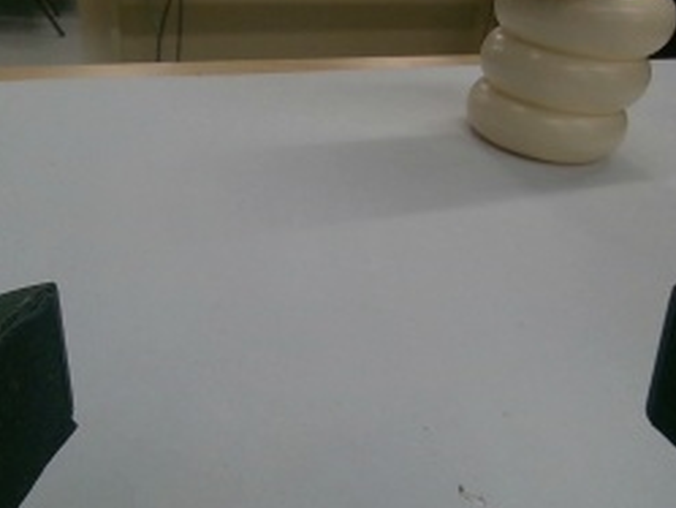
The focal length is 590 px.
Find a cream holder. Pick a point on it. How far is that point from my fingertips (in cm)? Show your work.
Where the fingertips would meet: at (349, 327), depth ≈ 11.2 cm
Cream holder: at (574, 42), depth ≈ 32.7 cm
Forward = object depth - fingertip depth = 32.7 - 11.2 = 21.5 cm
Right of the fingertips ≈ 14.7 cm
Down from the fingertips ≈ -14.7 cm
Total distance = √(forward² + right² + down²) = √(21.5² + 14.7² + (-14.7)²) = 29.9 cm
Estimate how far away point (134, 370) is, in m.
0.184
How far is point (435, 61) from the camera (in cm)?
61.6
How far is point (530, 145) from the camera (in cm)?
36.5
